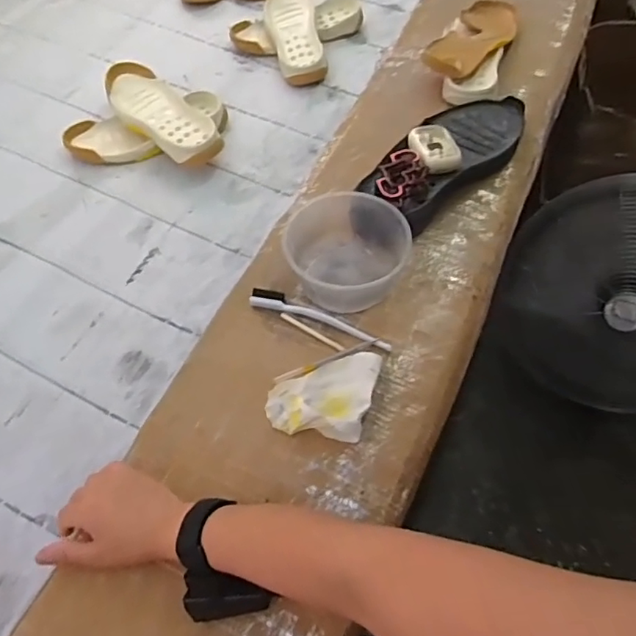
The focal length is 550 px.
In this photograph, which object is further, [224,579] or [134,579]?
[134,579]

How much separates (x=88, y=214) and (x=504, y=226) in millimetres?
556

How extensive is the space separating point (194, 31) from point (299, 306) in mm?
674

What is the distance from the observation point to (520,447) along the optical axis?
125.0cm

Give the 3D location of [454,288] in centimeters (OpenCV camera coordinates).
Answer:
(16.0, -3.4, 64.5)

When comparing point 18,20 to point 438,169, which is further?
point 18,20

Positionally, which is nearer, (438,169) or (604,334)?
(438,169)

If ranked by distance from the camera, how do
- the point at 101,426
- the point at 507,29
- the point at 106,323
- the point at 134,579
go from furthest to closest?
the point at 507,29 → the point at 106,323 → the point at 101,426 → the point at 134,579

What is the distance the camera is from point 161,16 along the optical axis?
1.035 meters

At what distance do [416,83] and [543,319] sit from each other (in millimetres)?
671

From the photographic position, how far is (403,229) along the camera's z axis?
0.597m

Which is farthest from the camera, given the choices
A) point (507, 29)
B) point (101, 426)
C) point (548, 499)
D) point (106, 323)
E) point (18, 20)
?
point (548, 499)

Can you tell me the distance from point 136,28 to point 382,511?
958mm

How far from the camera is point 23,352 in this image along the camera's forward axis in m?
0.643

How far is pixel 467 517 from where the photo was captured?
3.995ft

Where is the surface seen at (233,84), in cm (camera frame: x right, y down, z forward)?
(-14.2, -39.4, 92.9)

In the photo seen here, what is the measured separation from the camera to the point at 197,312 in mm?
675

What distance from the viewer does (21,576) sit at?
515 mm

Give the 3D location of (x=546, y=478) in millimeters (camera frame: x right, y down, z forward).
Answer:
(501, 353, 1209)

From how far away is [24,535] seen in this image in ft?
1.753

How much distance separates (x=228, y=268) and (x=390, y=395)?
0.275m

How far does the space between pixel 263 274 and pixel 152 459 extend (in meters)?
0.246

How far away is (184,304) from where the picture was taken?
0.680m
